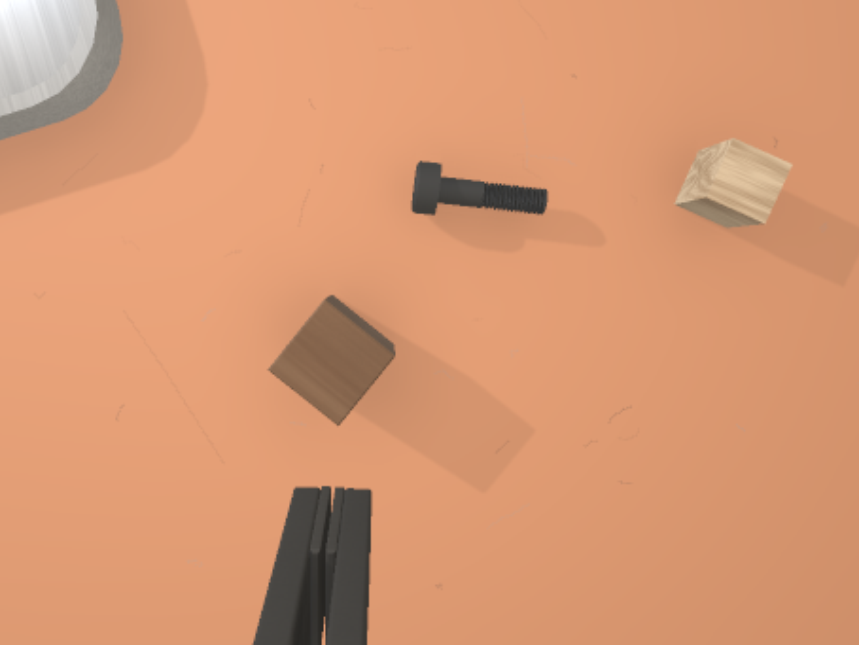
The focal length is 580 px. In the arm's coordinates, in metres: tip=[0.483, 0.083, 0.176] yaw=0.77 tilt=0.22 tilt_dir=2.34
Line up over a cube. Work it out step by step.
Cube: at (333, 360)
Going straight down, the gripper lands at: (353, 421)
Offset right in the picture ≈ -0.006 m
Offset up in the picture ≈ 0.028 m
Picture right, in the arm's axes = (cos(yaw), sin(yaw)) = (cos(0.77), sin(0.77)) = (0.718, 0.696)
Picture up, in the arm's axes = (-sin(yaw), cos(yaw)) = (-0.696, 0.718)
Move = offset right * picture right + offset up * picture up = -0.006 * (0.718, 0.696) + 0.028 * (-0.696, 0.718) = (-0.024, 0.016) m
Target = tip + move = (0.483, 0.083) + (-0.024, 0.016) = (0.459, 0.099) m
Distance to move = sqrt((-0.024)^2 + 0.016^2) = 0.029 m
Lined up to begin with (within 0.02 m)? 0.029 >= 0.02, so no
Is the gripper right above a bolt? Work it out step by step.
Bolt: at (472, 193)
Going straight down, the gripper lands at: (353, 421)
Offset right in the picture ≈ 0.041 m
Offset up in the picture ≈ 0.087 m
Picture right, in the arm's axes = (cos(yaw), sin(yaw)) = (cos(0.77), sin(0.77)) = (0.718, 0.696)
Picture up, in the arm's axes = (-sin(yaw), cos(yaw)) = (-0.696, 0.718)
Move = offset right * picture right + offset up * picture up = 0.041 * (0.718, 0.696) + 0.087 * (-0.696, 0.718) = (-0.031, 0.091) m
Target = tip + move = (0.483, 0.083) + (-0.031, 0.091) = (0.452, 0.174) m
Distance to move = sqrt((-0.031)^2 + 0.091^2) = 0.096 m
Lined up (within 0.02 m)? 0.096 >= 0.02, so no
